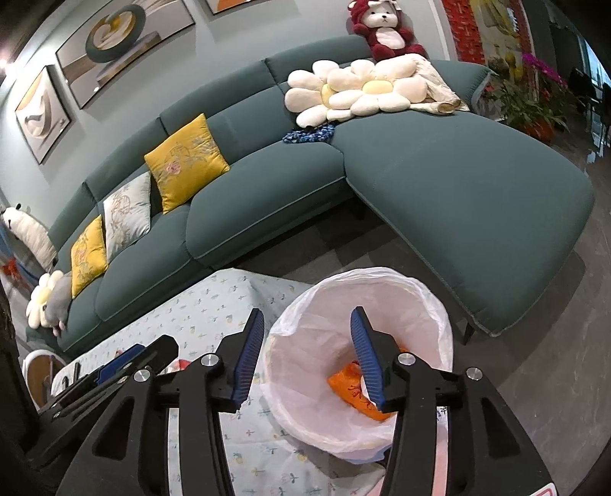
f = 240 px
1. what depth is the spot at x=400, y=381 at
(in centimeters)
7.1 cm
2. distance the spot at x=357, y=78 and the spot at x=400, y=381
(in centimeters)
140.3 cm
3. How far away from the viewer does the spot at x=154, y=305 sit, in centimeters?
91.8 cm
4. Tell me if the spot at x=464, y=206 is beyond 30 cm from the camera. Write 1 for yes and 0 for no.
1
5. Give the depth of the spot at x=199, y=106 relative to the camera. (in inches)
42.4 in
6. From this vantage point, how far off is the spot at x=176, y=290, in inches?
36.3 in
